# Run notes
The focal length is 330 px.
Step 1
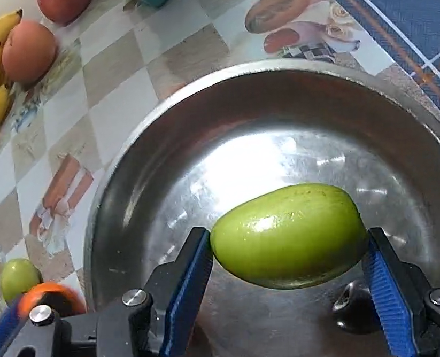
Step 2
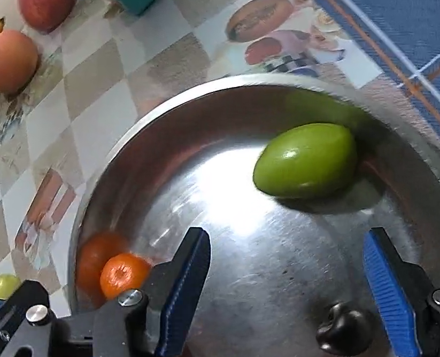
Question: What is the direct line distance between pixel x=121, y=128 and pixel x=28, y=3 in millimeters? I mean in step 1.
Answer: 304 mm

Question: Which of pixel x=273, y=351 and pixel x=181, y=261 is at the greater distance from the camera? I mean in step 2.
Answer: pixel x=273, y=351

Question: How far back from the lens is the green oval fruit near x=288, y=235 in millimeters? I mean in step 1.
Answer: 98 mm

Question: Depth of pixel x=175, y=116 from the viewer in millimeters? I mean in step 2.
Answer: 194 mm

